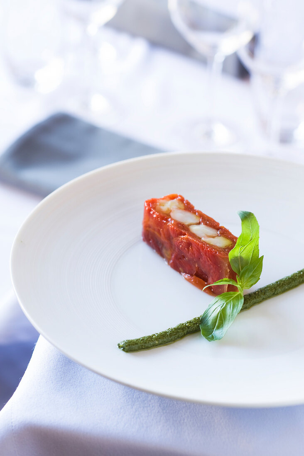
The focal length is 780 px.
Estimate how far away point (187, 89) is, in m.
0.890
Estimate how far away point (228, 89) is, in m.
0.888
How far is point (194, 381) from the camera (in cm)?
44.6
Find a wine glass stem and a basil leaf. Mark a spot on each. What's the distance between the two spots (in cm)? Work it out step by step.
Wine glass stem: at (212, 85), depth ≈ 80.3 cm
Basil leaf: at (245, 243), depth ≈ 49.6 cm
Offset in the image plane ≈ 15.7 cm
Depth offset = 80.3 − 49.6 = 30.7 cm
Straight-line distance = √(offset in the image plane² + depth offset²) = √(15.7² + 30.7²) = 34.5 cm
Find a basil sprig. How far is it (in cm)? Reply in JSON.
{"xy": [243, 282], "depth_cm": 50.1}
